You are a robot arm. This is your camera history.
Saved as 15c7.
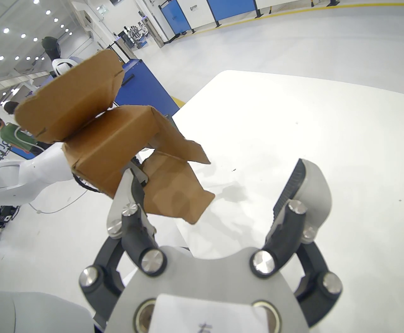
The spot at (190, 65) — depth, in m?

Close to 3.13 metres.

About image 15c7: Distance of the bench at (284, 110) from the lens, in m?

Approximately 0.44 metres.

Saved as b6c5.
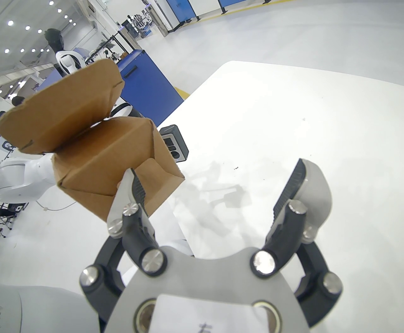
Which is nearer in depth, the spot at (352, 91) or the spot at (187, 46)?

The spot at (352, 91) is closer.

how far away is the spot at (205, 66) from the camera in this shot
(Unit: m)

I'd say 2.50 metres.

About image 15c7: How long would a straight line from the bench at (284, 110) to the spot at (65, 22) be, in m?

Just about 7.56 metres.

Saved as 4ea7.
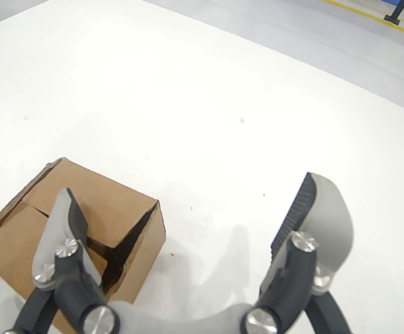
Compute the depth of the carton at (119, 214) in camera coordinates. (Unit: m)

Maybe 0.12 metres.

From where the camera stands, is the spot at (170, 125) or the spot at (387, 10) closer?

Looks like the spot at (170, 125).

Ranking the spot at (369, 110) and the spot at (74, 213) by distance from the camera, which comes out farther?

The spot at (369, 110), I'd say.

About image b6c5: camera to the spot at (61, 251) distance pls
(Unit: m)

About 1.73 metres.

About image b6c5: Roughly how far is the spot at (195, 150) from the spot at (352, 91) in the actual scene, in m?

Just about 0.44 metres.

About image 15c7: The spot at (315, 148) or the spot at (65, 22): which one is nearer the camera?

The spot at (315, 148).

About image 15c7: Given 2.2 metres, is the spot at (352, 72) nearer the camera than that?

Yes

